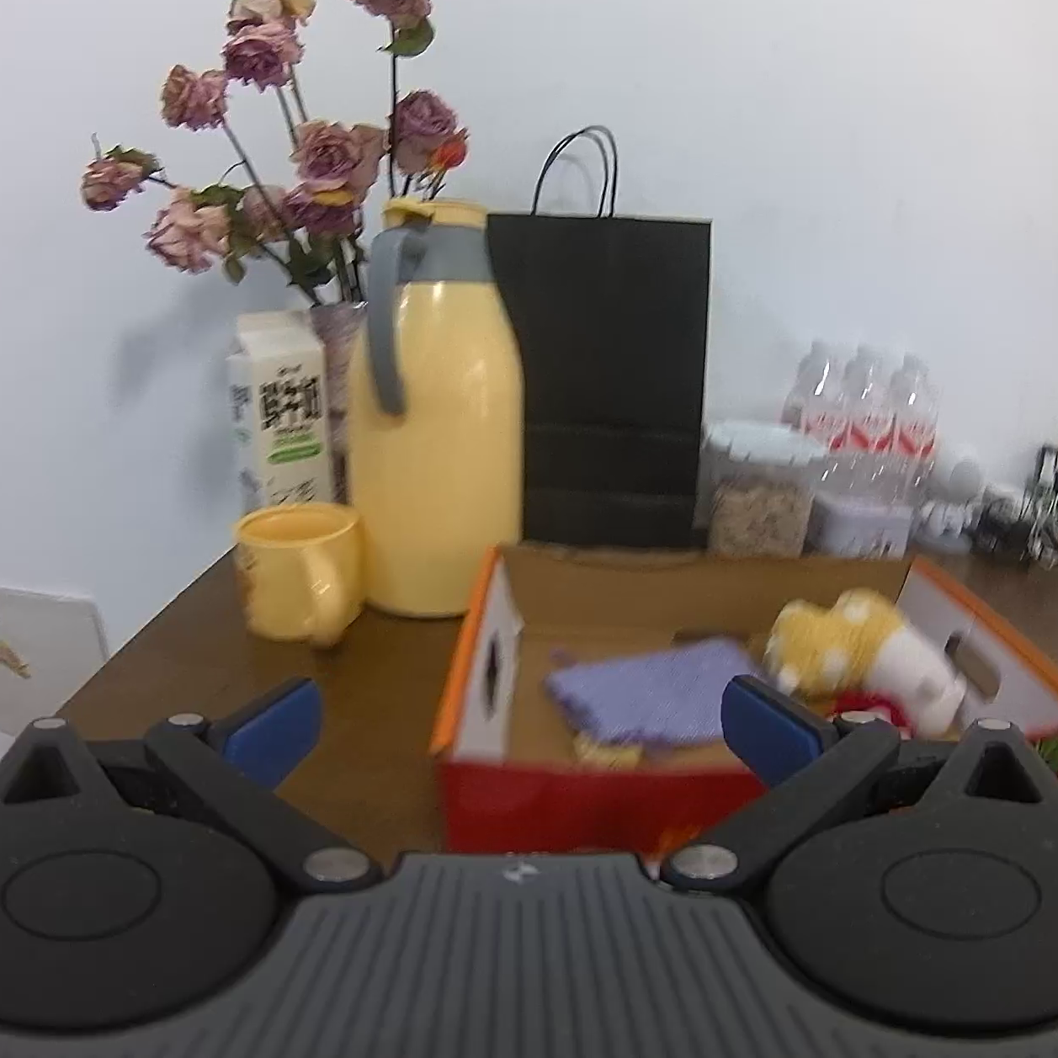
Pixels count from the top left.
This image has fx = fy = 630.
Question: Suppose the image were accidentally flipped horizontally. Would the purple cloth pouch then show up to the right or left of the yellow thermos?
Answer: Left.

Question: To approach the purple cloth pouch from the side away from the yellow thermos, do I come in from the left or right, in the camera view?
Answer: Right.

